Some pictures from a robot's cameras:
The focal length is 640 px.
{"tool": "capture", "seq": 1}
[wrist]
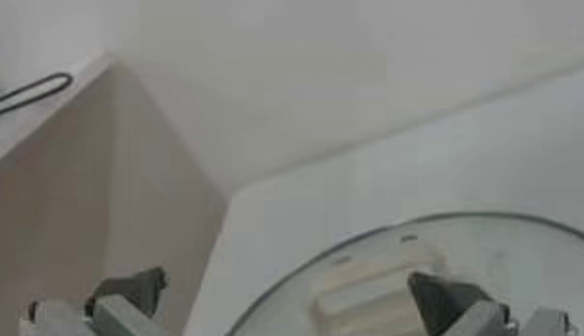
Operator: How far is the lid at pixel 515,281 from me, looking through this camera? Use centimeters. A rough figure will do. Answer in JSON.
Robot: {"answer_cm": 42}
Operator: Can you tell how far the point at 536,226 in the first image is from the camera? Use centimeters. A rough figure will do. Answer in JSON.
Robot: {"answer_cm": 45}
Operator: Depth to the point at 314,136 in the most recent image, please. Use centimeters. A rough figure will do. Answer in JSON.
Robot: {"answer_cm": 71}
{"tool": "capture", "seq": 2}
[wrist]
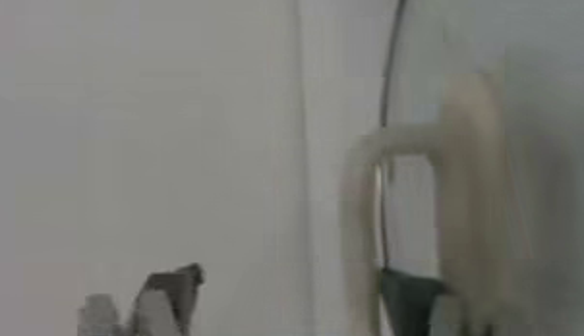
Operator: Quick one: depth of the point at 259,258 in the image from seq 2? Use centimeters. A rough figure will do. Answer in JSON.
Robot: {"answer_cm": 53}
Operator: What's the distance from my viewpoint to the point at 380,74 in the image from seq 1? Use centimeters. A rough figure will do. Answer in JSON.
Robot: {"answer_cm": 67}
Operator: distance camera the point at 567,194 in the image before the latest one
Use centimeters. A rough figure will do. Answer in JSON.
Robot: {"answer_cm": 47}
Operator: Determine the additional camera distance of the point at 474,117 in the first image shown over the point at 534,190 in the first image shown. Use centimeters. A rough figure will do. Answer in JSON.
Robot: {"answer_cm": 15}
